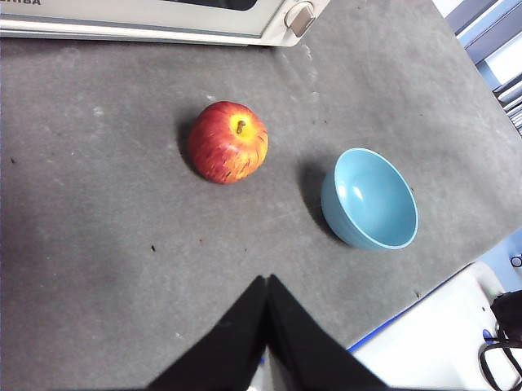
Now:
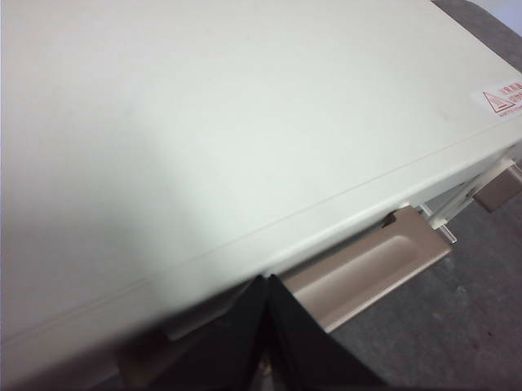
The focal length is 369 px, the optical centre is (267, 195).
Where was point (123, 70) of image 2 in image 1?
out of view
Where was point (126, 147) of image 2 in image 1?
out of view
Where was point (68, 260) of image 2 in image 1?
out of view
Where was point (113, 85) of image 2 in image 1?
out of view
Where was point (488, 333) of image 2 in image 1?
[325, 120]
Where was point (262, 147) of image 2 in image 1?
out of view
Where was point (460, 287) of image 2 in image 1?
[315, 92]
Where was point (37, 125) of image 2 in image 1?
out of view
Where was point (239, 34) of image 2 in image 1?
out of view
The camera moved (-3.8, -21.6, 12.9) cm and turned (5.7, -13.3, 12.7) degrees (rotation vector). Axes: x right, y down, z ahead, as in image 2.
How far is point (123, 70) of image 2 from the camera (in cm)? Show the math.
Match in image 1: out of view, so can't triangulate
Estimated depth: about 16.4 cm
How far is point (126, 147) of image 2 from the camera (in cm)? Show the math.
Match in image 1: out of view, so can't triangulate
Estimated depth: about 14.0 cm
